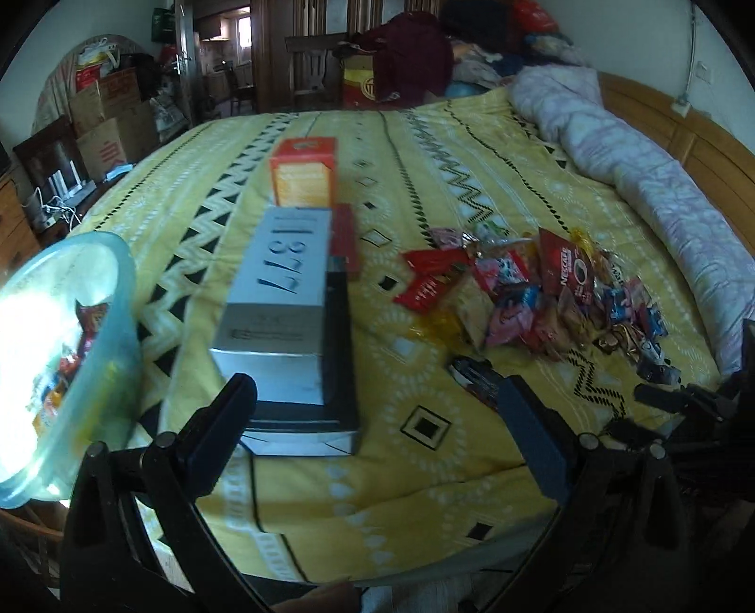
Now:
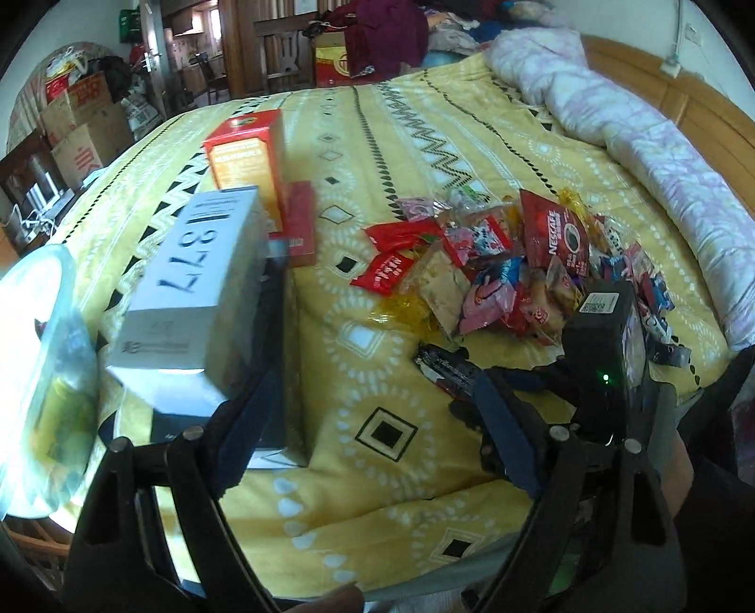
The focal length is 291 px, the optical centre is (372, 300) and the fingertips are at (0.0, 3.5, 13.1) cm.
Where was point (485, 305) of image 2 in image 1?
[508, 324]
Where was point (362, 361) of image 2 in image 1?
[404, 366]
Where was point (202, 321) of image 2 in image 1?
[311, 317]
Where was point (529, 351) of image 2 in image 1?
[541, 364]
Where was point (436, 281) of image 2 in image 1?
[469, 303]
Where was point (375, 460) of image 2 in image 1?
[417, 449]
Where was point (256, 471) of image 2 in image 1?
[309, 458]
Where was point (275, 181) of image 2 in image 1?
[331, 203]
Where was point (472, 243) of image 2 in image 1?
[498, 272]
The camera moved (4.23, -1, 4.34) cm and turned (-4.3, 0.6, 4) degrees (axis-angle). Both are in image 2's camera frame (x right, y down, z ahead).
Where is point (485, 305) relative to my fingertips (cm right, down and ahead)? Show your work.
In image 1: (508, 324)
Lens distortion: too large to triangulate
Estimated depth ≈ 24.1 cm
Right of the camera ≈ 9.8 cm
Down from the camera ≈ 0.4 cm
Offset = (right, down, depth) - fingertips = (9.8, 0.4, 24.1) - (0.0, 3.5, 13.1) = (9.8, -3.1, 11.0) cm
Between the fingers? no
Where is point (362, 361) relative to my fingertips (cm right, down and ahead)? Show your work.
In image 1: (404, 366)
Lens distortion: small
With the camera's turn undone = (404, 366) rotated by (4.3, -0.6, -4) degrees = (404, 341)
Shift in x = 404 - 362 = 42 px
Pixels from centre = 404 - 372 = 32 px
Depth = (focal length × move right - pixels from centre × move ahead) / shift = (291 × 4.23 - 32 × 4.34) / 42 = (1230.93 - 138.88) / 42 = 1092.05 / 42 = 26.0 cm
Right of the camera = (x - centre x) × depth / focal length = (362 - 372) × 26.0 / 291 = -0.9 cm
Down from the camera = (y - centre y) × depth / focal length = (361 - 300) × 26.0 / 291 = 5.5 cm
Offset = (right, down, depth) - fingertips = (-0.9, 5.5, 26.0) - (0.0, 3.5, 13.1) = (-0.9, 2.0, 12.9) cm
Between the fingers? no
